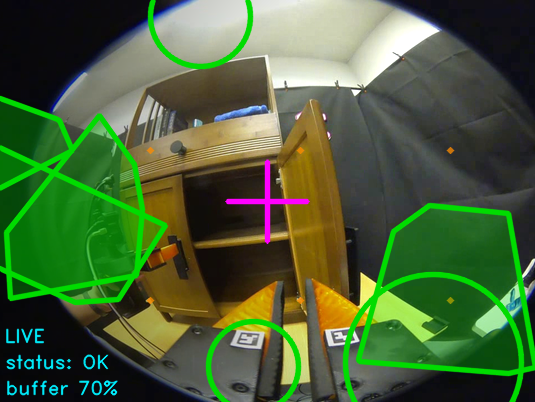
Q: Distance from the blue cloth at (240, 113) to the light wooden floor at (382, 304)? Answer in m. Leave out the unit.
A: 0.921
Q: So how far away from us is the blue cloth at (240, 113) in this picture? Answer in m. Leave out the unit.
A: 0.503
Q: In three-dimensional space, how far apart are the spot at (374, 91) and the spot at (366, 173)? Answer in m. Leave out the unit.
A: 0.710
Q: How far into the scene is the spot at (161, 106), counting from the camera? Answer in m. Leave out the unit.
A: 0.724
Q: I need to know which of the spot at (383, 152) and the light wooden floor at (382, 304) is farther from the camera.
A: spot at (383, 152)
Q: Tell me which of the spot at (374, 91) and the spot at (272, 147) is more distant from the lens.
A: spot at (374, 91)
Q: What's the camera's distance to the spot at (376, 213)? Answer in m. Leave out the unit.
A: 0.949
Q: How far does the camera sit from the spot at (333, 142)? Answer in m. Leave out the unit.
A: 0.996
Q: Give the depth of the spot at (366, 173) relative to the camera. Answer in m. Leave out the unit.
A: 0.964
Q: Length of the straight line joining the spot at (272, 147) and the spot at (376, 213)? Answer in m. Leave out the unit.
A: 0.853
